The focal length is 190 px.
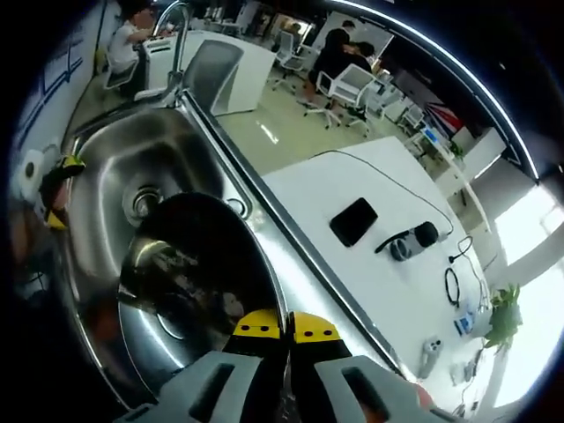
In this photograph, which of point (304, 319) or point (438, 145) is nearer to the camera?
point (304, 319)

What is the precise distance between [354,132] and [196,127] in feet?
8.906

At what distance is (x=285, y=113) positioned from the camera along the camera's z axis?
2111 millimetres

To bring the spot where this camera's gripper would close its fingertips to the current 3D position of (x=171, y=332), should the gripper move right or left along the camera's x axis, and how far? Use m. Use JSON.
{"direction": "left", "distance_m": 0.127}

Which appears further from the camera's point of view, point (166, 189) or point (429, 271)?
point (429, 271)

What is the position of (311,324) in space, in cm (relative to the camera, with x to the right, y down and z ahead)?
(1.0, 5.3, 8.1)

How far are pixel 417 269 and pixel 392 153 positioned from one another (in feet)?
2.033

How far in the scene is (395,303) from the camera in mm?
373

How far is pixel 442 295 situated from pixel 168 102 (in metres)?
1.063

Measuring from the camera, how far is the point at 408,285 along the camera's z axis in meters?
0.420

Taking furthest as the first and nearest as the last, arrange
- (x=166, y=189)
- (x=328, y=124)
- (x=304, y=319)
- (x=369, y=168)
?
(x=328, y=124)
(x=369, y=168)
(x=166, y=189)
(x=304, y=319)

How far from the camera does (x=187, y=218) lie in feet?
0.489

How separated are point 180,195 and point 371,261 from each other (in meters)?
0.410

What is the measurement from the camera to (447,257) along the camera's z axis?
0.592 metres

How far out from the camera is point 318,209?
422mm

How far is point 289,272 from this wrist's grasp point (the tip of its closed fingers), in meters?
0.152

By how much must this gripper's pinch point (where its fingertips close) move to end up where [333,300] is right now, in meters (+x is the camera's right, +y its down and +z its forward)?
(0.057, 0.079, 0.148)

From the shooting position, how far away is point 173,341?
12.2 centimetres

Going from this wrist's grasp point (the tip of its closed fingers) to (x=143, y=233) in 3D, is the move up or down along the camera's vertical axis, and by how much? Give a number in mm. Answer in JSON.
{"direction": "up", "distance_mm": 38}

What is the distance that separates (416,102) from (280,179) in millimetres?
5121

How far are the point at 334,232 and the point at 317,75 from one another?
2.449 m

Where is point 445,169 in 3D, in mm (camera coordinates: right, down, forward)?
(2647, -825, 2325)

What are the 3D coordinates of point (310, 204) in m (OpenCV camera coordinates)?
(0.044, -0.029, 0.420)

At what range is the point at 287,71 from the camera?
242.0 cm

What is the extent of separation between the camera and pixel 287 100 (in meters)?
2.346

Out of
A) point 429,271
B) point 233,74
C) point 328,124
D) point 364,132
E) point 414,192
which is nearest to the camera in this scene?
point 429,271
